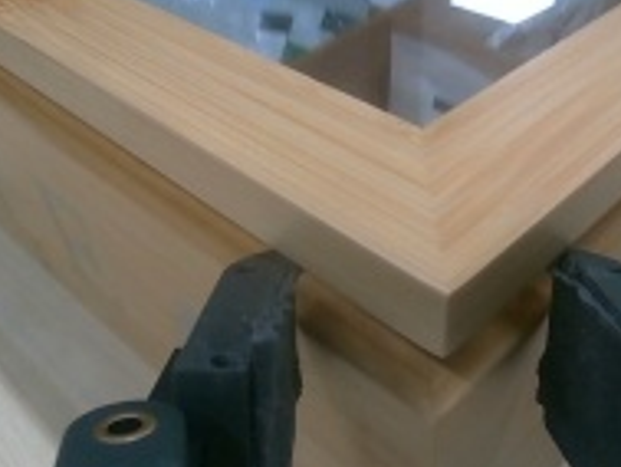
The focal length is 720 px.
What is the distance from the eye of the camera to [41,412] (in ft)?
0.63

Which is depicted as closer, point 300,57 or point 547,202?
point 547,202

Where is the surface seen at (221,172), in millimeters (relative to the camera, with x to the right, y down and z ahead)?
(-11, -8, 94)

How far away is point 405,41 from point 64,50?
0.08 metres

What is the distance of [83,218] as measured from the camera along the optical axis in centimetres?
16.8

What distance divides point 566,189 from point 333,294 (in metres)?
0.03

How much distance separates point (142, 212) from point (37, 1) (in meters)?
0.06

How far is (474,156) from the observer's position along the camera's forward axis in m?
0.09

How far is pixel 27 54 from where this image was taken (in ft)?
0.44

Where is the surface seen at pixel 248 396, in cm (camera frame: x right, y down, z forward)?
(-0.6, 1.6, 6.9)

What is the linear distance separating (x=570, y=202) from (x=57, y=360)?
6.40 inches

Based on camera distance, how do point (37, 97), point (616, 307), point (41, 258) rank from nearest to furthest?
point (616, 307), point (37, 97), point (41, 258)

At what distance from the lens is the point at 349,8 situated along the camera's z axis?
0.17 m

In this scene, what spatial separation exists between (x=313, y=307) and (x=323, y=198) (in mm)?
15

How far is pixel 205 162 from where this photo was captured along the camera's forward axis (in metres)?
0.10

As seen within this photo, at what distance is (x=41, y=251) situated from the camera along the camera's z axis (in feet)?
0.73

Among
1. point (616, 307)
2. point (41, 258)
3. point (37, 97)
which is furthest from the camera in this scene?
point (41, 258)

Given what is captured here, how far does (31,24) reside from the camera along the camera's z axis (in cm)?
13.5

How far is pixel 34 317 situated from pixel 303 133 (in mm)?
152

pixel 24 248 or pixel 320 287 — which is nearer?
pixel 320 287

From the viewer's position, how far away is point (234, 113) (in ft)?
0.32

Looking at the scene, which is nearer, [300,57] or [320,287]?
[320,287]

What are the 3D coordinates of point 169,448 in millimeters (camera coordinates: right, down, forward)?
(-12, 19, 63)
